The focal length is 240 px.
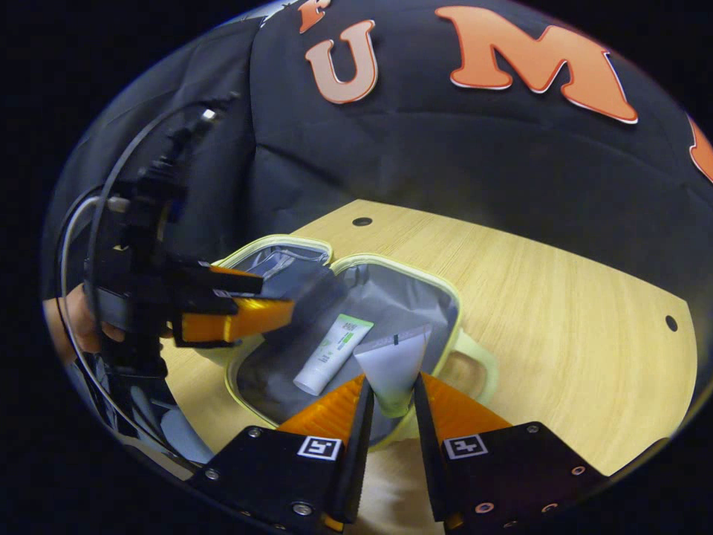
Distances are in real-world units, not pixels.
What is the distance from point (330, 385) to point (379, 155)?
59.8 cm

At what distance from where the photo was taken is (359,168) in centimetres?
64.9

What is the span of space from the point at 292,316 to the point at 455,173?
0.48 metres

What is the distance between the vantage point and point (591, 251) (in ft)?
1.13

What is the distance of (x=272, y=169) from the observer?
2.538 feet

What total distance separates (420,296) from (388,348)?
246 millimetres

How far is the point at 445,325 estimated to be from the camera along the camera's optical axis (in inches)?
12.61

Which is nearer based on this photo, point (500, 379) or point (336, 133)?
point (500, 379)

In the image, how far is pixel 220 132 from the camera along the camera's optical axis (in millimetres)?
590

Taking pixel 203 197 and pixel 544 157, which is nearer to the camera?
pixel 544 157

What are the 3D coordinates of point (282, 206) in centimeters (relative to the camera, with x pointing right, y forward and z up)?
(-28.7, 85.7, 26.3)

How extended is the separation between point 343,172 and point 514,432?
77.5 cm

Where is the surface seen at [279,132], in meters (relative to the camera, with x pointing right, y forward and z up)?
(-0.300, 0.710, 0.552)

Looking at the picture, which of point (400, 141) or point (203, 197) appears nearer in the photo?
point (400, 141)

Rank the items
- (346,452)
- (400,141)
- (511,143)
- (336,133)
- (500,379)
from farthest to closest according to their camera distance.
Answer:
(336,133)
(400,141)
(511,143)
(500,379)
(346,452)

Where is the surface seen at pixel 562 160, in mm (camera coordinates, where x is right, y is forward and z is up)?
(376, 279, 240)

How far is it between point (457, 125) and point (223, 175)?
2.360 ft

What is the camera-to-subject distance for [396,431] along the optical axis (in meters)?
0.16

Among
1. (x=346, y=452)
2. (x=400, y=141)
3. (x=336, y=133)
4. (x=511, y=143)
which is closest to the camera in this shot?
(x=346, y=452)

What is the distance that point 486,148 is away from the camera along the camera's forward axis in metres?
0.38

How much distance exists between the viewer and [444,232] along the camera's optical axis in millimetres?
540

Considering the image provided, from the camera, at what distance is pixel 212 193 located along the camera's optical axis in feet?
2.12

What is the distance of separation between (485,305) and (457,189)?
0.33m
